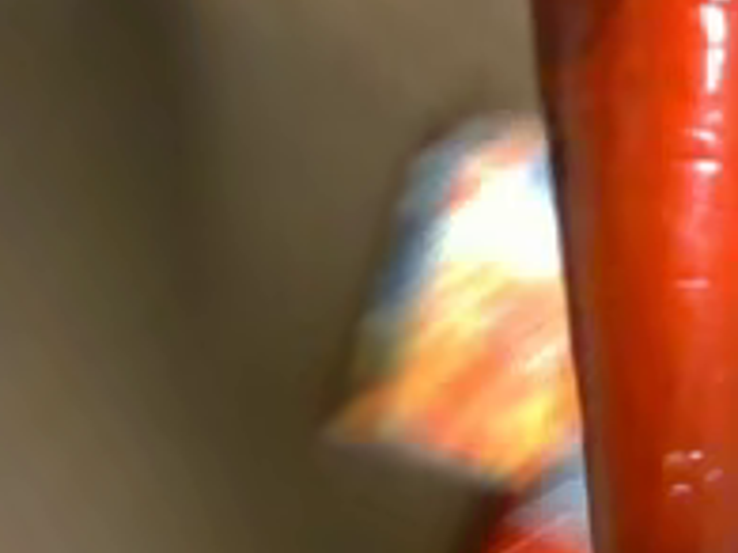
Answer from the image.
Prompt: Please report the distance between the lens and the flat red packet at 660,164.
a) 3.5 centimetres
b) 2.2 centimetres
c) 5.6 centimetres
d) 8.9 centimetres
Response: c) 5.6 centimetres

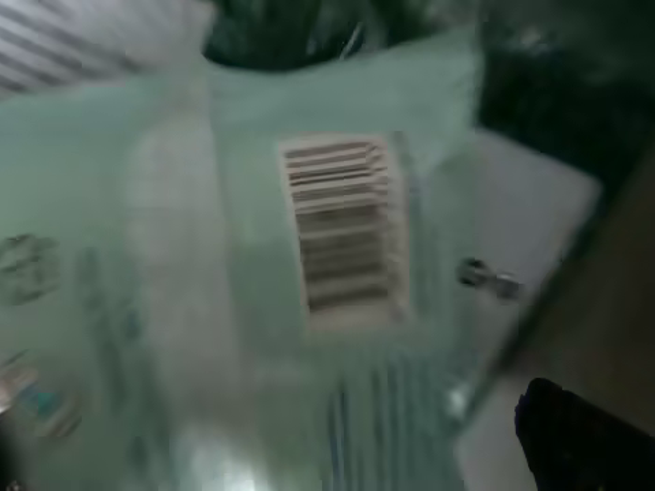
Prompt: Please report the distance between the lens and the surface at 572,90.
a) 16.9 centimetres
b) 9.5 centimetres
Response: b) 9.5 centimetres

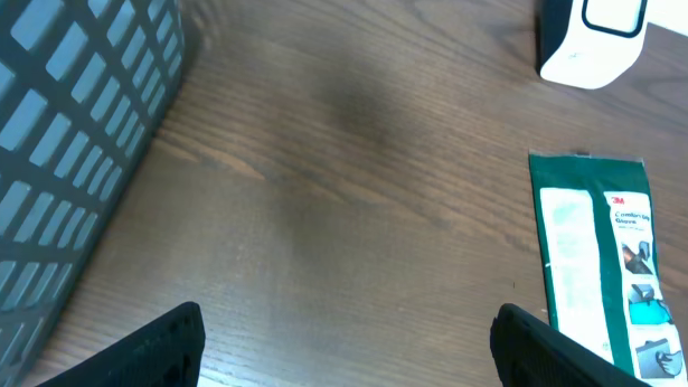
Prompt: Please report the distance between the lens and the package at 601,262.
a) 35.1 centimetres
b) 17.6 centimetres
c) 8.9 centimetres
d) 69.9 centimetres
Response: a) 35.1 centimetres

